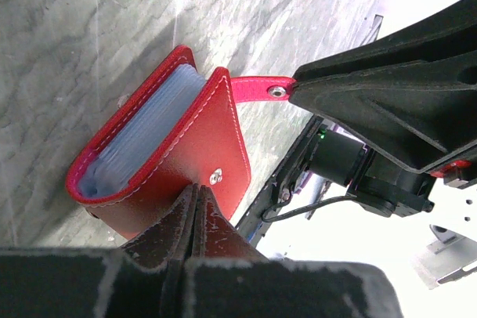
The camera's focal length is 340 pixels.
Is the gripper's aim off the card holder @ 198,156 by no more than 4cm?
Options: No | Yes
Yes
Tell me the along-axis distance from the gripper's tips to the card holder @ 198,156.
0.6cm.
